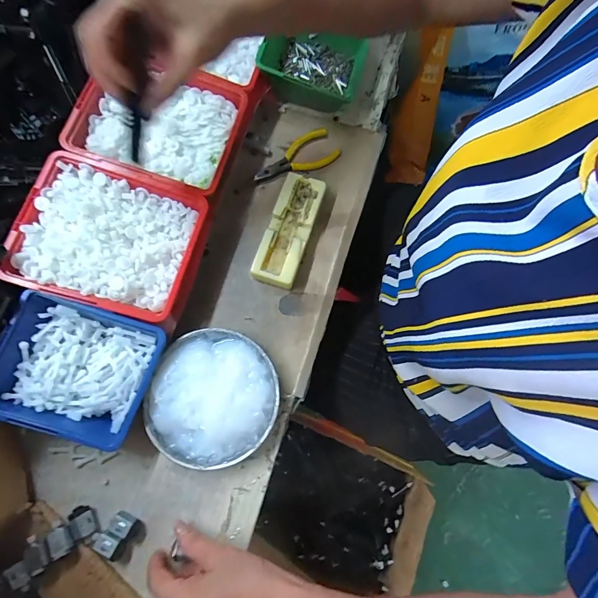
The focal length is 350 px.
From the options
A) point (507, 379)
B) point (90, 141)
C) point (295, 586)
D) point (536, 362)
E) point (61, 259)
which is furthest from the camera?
point (90, 141)

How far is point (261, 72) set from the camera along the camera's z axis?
0.423 metres

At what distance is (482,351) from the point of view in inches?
8.86

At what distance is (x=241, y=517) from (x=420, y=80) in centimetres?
98.2

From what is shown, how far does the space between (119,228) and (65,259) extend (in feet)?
0.192

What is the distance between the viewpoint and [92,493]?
357mm

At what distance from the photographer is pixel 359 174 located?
450 millimetres

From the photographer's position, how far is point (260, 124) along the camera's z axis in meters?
0.463

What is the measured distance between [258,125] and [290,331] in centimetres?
27.3

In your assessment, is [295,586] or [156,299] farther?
[156,299]

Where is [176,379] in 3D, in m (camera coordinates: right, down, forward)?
(-0.125, 0.082, 0.359)

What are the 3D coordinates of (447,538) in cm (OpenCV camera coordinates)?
(40.4, 65.3, 96.0)

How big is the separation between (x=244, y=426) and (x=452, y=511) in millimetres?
910

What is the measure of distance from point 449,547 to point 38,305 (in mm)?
1121

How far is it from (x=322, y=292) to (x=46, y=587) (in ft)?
1.279

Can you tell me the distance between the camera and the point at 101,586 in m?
0.332

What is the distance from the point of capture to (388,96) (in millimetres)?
488

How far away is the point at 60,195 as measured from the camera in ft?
1.169

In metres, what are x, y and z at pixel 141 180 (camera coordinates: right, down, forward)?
(-0.167, -0.125, 0.374)

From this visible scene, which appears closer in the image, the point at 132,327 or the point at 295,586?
the point at 295,586

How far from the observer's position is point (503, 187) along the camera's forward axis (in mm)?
236

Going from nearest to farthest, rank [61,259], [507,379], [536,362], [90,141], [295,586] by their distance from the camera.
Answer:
1. [536,362]
2. [507,379]
3. [295,586]
4. [61,259]
5. [90,141]

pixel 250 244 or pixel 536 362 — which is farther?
pixel 250 244
